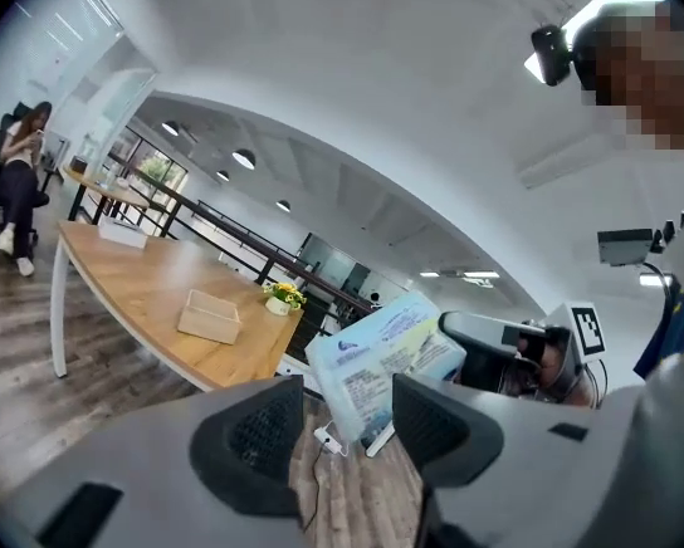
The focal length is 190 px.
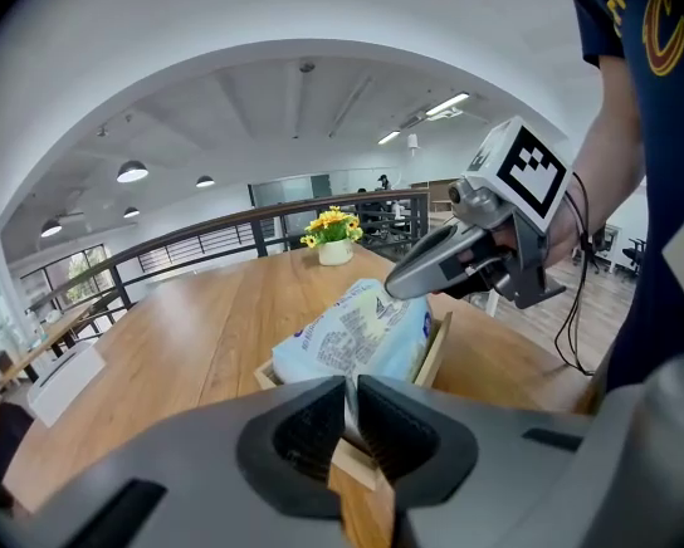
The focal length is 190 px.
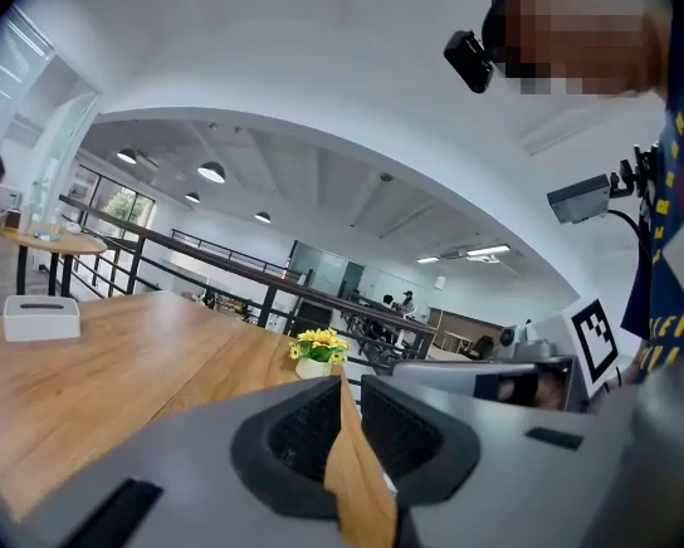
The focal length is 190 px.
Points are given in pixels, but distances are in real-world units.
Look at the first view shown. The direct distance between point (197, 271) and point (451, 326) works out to one hundred six centimetres.
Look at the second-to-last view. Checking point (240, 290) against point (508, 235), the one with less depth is point (508, 235).
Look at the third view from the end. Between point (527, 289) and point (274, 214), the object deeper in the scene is point (274, 214).
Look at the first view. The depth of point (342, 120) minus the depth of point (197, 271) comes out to eighty-one centimetres.
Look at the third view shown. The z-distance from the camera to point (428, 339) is one hundred thirty-eight centimetres.
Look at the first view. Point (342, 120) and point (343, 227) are four hundred ninety-nine centimetres apart.
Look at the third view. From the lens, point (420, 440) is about six centimetres away.
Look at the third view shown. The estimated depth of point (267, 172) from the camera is four hundred seventy-five centimetres.
